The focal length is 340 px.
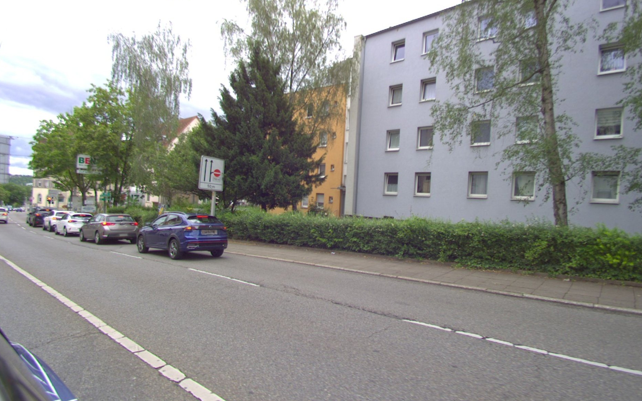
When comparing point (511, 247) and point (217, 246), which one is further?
point (217, 246)

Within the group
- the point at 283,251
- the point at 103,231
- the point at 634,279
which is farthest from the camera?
the point at 103,231

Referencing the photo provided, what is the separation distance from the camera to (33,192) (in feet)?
242

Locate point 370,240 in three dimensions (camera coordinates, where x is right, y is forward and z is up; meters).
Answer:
(1.68, 11.59, -1.30)

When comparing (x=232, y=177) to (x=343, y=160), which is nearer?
(x=232, y=177)

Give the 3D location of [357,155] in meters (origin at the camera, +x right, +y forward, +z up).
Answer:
(2.49, 23.24, 3.00)

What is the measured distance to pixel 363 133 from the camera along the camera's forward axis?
23080 millimetres

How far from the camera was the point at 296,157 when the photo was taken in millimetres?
18381

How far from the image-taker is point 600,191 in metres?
15.5

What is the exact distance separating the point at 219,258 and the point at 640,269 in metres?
11.1

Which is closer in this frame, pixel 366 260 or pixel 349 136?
pixel 366 260

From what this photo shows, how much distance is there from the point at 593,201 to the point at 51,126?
166 ft

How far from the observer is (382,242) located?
11.2m

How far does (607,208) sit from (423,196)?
8.37 m

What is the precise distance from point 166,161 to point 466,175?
1838 cm

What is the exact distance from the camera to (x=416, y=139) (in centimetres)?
2068

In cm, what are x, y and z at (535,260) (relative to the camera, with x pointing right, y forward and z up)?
(534, 864, -145)

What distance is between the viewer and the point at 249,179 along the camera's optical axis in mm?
19235

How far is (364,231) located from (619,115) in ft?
42.8

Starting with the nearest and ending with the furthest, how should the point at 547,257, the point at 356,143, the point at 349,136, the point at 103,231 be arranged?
the point at 547,257
the point at 103,231
the point at 356,143
the point at 349,136

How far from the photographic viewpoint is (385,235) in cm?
1112

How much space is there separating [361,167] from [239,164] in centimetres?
885

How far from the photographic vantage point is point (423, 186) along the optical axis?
20886 mm
